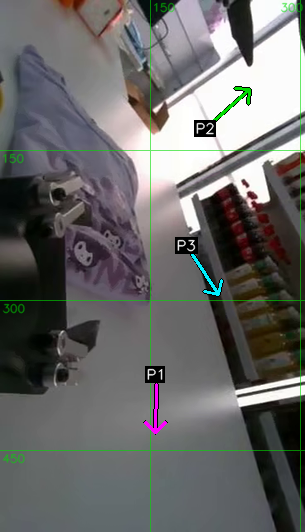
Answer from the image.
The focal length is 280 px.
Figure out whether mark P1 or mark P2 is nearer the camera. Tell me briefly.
Mark P1.
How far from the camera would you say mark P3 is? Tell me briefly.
4.4 feet from the camera.
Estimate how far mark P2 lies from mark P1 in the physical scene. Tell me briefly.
Around 9.2 feet.
